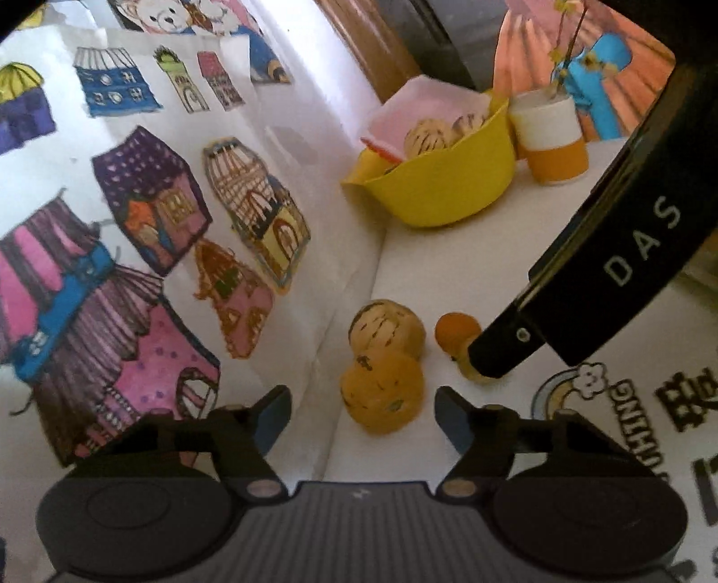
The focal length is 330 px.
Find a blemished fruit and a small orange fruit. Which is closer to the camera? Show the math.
Blemished fruit: pixel (382, 387), depth ≈ 16.2 cm
Small orange fruit: pixel (454, 328), depth ≈ 19.1 cm
Comparison: 16.2 < 19.1
Answer: blemished fruit
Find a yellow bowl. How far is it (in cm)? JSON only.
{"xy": [442, 187], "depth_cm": 29.9}
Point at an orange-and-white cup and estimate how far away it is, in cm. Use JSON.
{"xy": [549, 134], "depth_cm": 27.5}
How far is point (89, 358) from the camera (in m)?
0.08
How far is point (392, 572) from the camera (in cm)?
3.8
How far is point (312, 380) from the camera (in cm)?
18.8
